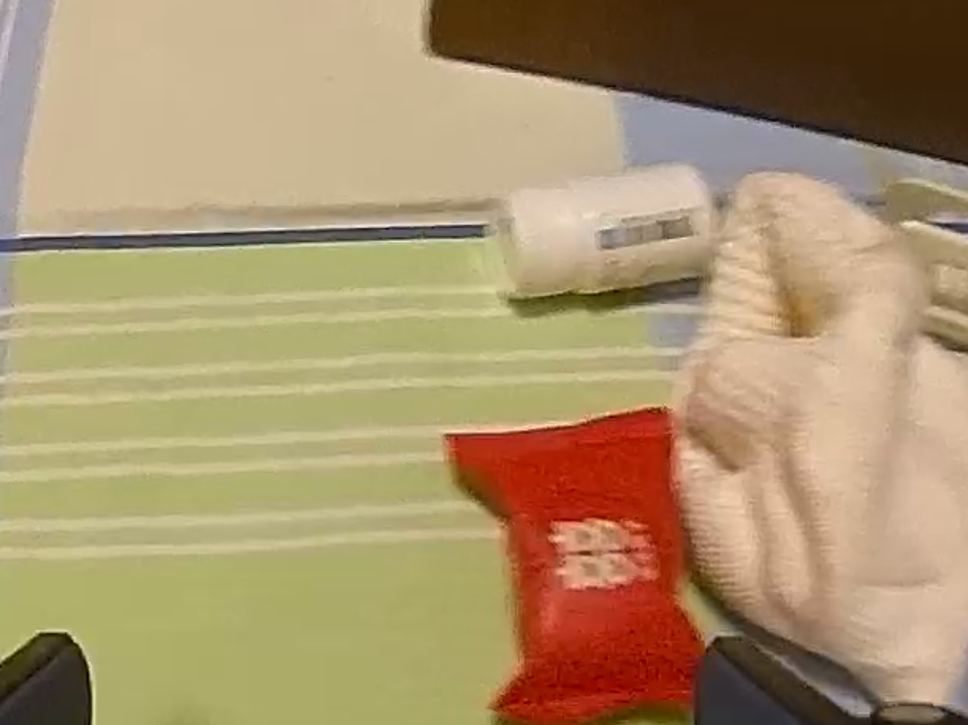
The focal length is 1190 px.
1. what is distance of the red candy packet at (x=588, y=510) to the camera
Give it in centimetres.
22.0 centimeters
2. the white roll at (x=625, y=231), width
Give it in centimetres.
2.5 centimeters
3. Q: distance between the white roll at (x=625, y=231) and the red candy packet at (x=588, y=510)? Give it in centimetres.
6.7 centimeters
